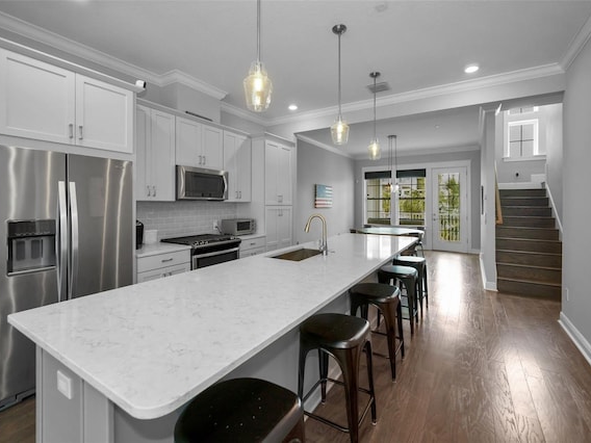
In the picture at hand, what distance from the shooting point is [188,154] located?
3.76 meters

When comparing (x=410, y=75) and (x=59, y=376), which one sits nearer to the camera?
(x=59, y=376)

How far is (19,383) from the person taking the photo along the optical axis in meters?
2.12

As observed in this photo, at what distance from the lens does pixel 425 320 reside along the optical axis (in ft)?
11.5

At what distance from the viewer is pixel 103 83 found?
265 cm

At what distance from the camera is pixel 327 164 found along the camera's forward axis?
26.6 feet

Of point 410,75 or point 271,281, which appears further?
point 410,75

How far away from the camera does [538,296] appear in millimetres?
4354

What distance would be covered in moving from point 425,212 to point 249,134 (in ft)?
19.9

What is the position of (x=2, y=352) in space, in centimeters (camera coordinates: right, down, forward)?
(-190, 85, 206)

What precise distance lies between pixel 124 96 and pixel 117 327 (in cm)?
240

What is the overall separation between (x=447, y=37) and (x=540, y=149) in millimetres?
5974

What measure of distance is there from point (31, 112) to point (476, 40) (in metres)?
3.77

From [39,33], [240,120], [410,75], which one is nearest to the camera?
[39,33]

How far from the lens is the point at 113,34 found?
9.50ft

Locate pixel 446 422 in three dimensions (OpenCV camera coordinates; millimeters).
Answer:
(909, 1206, 1857)

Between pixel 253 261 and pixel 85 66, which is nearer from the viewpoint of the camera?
pixel 253 261

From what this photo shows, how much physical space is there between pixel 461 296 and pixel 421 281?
1297mm

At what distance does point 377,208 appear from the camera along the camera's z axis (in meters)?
9.63

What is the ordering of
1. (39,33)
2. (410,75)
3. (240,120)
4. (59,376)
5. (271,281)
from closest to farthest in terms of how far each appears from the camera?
(59,376), (271,281), (39,33), (410,75), (240,120)

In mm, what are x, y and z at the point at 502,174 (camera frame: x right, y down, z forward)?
(4883, -1119, 7290)

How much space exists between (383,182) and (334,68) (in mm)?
6422

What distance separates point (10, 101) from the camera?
2151 mm
